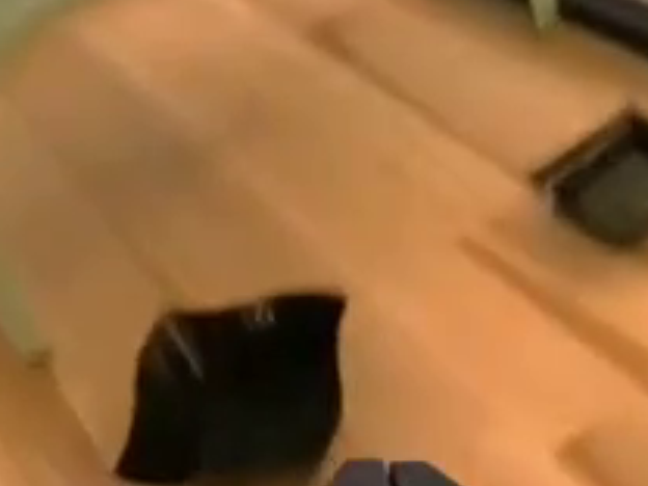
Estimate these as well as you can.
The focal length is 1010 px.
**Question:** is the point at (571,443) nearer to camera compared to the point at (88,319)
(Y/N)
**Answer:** Y.

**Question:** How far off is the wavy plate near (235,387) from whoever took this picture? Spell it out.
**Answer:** Forty-one centimetres.

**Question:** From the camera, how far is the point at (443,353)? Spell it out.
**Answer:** Forty-one centimetres.

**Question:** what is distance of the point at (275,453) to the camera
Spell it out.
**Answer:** Thirty-nine centimetres.

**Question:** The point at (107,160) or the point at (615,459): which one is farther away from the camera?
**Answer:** The point at (107,160).

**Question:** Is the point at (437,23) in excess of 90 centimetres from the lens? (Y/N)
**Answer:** N.

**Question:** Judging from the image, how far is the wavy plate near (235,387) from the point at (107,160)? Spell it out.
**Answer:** Twenty-two centimetres.

